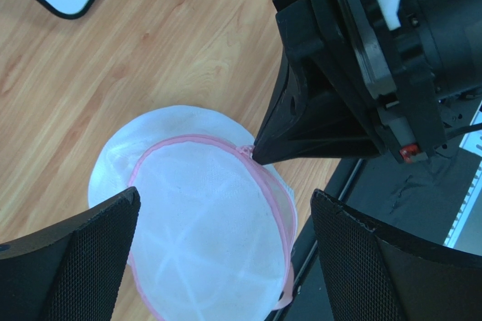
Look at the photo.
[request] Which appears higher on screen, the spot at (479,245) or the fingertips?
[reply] The fingertips
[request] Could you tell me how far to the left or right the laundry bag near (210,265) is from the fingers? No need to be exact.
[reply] Left 9 millimetres
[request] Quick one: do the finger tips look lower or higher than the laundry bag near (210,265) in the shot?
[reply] Higher
